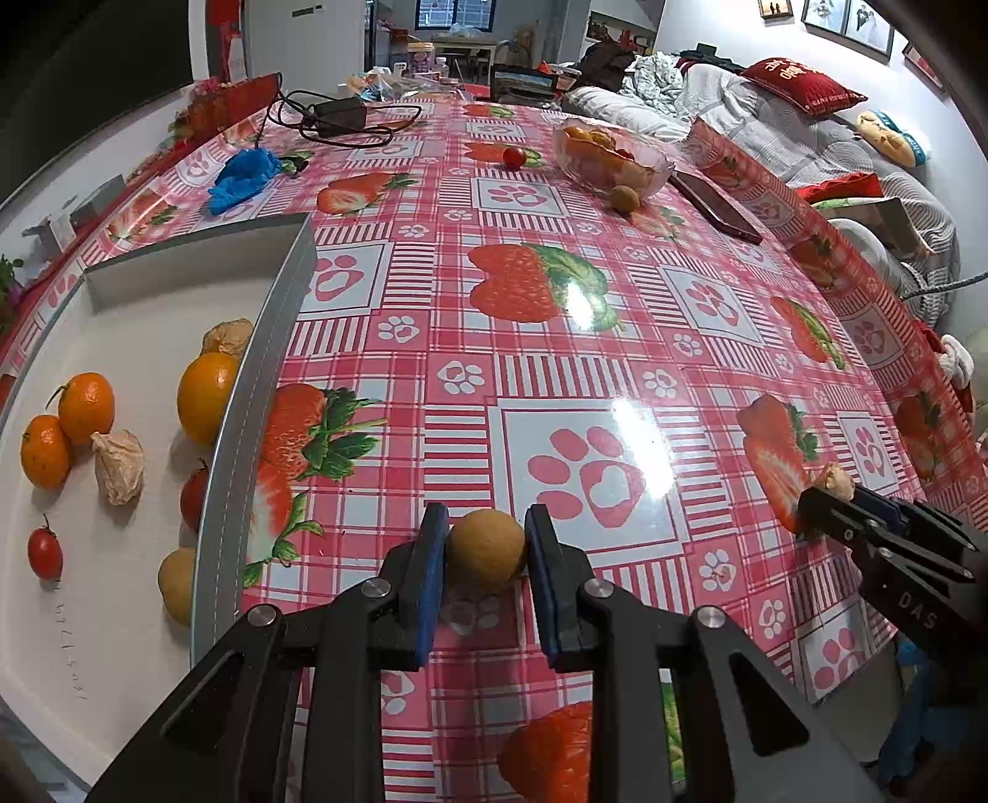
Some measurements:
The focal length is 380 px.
how wide is the pale peeled fruit near (485, 545), more than 0.9 cm?

yep

Which has more distance from the camera: the pale peeled fruit near (485, 545) or the small red fruit near (512, 154)? Use a full sentence.

Ranking the small red fruit near (512, 154) and the pale peeled fruit near (485, 545) by depth, the farther comes out as the small red fruit.

